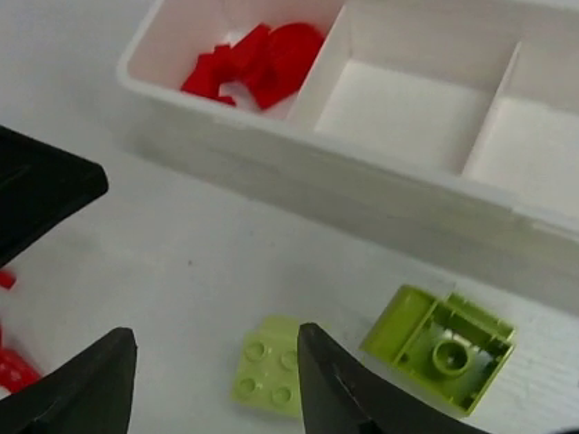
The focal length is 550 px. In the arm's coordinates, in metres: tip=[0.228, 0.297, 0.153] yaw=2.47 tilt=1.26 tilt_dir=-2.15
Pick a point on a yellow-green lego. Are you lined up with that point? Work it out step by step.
Yellow-green lego: pixel (267, 376)
Spot straight below the gripper: (281, 386)
Error right in the image ≈ -0.006 m
Error up in the image ≈ 0.004 m
Image right, in the arm's axes = (cos(yaw), sin(yaw)) = (cos(2.47), sin(2.47)) = (-0.783, 0.622)
Image up, in the arm's axes = (-sin(yaw), cos(yaw)) = (-0.622, -0.783)
Move = error right × image right + error up × image up = -0.006 × (-0.783, 0.622) + 0.004 × (-0.622, -0.783) = (0.002, -0.007) m
Goal = tip + move = (0.228, 0.297) + (0.002, -0.007) = (0.230, 0.290) m
Distance to move = √(0.002² + (-0.007)²) = 0.007 m
Lined up (within 0.02 m)? 0.007 < 0.02, so yes
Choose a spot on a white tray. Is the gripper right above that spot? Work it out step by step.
White tray: pixel (442, 65)
Spot straight below the gripper: (281, 386)
Error right in the image ≈ 0.088 m
Error up in the image ≈ 0.163 m
Image right, in the arm's axes = (cos(yaw), sin(yaw)) = (cos(2.47), sin(2.47)) = (-0.783, 0.622)
Image up, in the arm's axes = (-sin(yaw), cos(yaw)) = (-0.622, -0.783)
Move = error right × image right + error up × image up = 0.088 × (-0.783, 0.622) + 0.163 × (-0.622, -0.783) = (-0.170, -0.073) m
Goal = tip + move = (0.228, 0.297) + (-0.170, -0.073) = (0.058, 0.224) m
Distance to move = √((-0.170)² + (-0.073)²) = 0.185 m
Lined up (within 0.02 m)? 0.185 ≥ 0.02, so no
